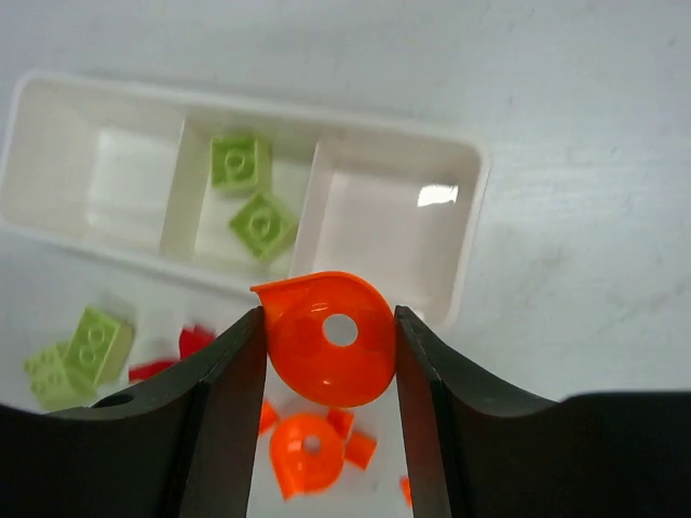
Query: Is the orange round lego @ <329, 357> or point <538, 118> the nearer one?
Options: point <538, 118> | the orange round lego @ <329, 357>
Result: the orange round lego @ <329, 357>
Query: Point <387, 85> from the orange round lego @ <329, 357>, distance?
Options: 0.107 m | 0.191 m
Result: 0.191 m
Query: Can you measure point <213, 411> to point <443, 314>?
Options: 0.138 m | 0.296 m
Result: 0.138 m
Query: How far away from the viewer does point <502, 38> sit?
Options: 0.153 m | 0.093 m | 0.251 m
Result: 0.251 m
Query: In this picture, how far from the camera is point <39, 325>?
Options: 0.745 m | 0.493 m | 0.326 m | 0.216 m
Result: 0.326 m
Query: Checking: how far is point <417, 266> from my camera right now?
Options: 0.257 m | 0.130 m | 0.066 m
Result: 0.257 m
